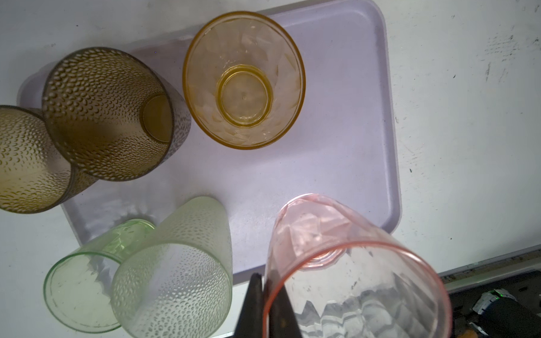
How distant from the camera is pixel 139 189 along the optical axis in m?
0.227

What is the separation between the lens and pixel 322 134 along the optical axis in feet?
0.800

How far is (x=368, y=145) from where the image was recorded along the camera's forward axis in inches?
10.01

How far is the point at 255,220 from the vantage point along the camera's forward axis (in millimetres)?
254

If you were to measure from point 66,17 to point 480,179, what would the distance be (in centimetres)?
52.3

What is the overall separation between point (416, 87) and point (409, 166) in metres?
0.091

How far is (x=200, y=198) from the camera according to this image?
230 mm

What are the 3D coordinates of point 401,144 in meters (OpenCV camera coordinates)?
(0.167, -0.029, 0.264)

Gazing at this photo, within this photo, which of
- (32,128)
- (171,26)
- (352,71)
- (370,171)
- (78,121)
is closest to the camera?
(78,121)

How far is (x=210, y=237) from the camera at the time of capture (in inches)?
5.84

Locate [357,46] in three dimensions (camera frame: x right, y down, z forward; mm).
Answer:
(97, -128, 229)

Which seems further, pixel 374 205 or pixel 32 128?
pixel 374 205

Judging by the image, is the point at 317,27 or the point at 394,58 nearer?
the point at 317,27

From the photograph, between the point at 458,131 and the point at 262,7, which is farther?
the point at 458,131

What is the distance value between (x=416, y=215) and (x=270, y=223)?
0.206m

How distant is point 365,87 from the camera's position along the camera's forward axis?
239 millimetres

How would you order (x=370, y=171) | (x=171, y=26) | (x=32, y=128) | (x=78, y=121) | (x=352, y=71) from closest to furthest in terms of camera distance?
(x=78, y=121), (x=32, y=128), (x=171, y=26), (x=352, y=71), (x=370, y=171)

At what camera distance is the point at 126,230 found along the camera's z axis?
0.655 ft

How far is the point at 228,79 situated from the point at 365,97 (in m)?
0.159

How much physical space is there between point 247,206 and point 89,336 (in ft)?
0.870

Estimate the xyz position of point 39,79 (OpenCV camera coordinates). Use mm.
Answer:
(-228, -83, 191)

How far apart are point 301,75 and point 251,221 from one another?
0.173 meters

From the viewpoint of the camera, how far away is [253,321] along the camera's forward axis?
2.63 inches
